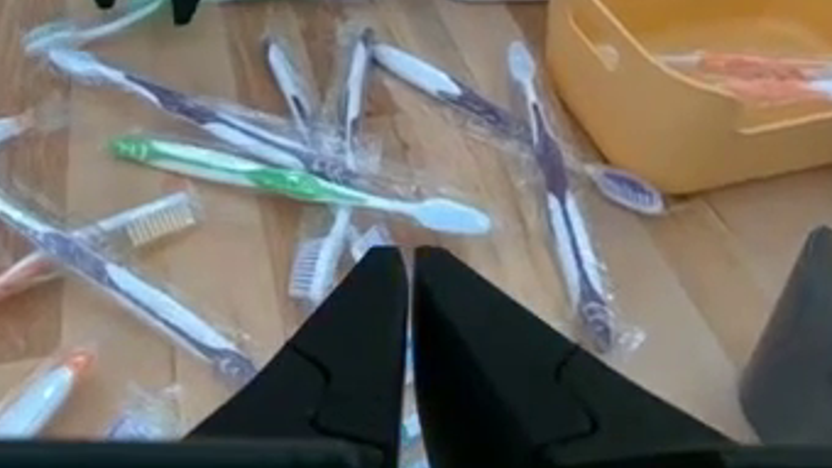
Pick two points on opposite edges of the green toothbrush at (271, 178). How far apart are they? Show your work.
Physical size: about 18.5 cm
Endpoints: (111, 144), (491, 225)
Apparent size = sqrt((491 - 111)^2 + (225 - 144)^2) = 389 px
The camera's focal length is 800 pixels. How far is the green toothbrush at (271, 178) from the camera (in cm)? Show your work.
Distance from the camera = focal length * physical size / apparent size = 800 * 18.5 / 389 = 38.0 cm
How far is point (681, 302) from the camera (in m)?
0.339
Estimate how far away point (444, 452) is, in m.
0.087
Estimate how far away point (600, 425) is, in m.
0.061
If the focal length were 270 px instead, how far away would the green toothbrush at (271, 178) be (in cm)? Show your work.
Distance from the camera = focal length * physical size / apparent size = 270 * 18.5 / 389 = 12.8 cm
